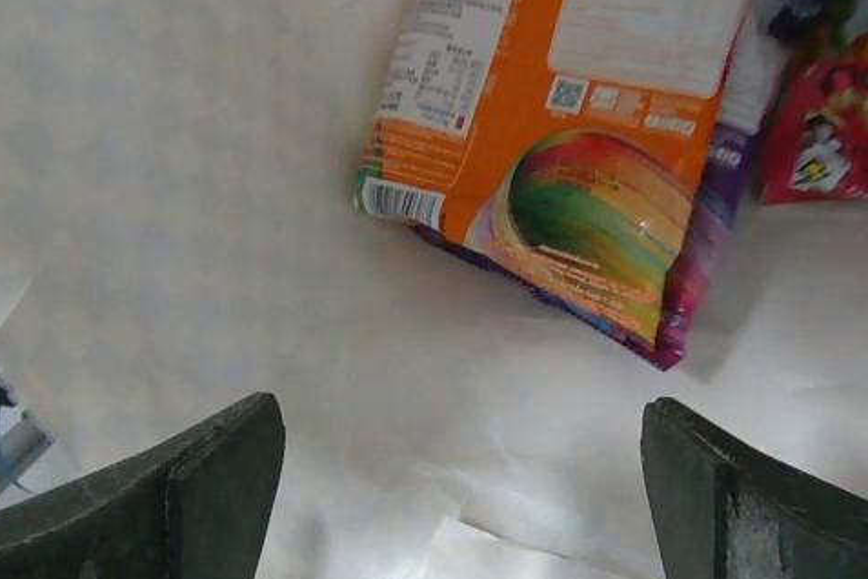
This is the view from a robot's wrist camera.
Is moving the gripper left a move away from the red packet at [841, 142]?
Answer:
Yes.
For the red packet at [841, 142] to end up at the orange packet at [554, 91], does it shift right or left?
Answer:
left
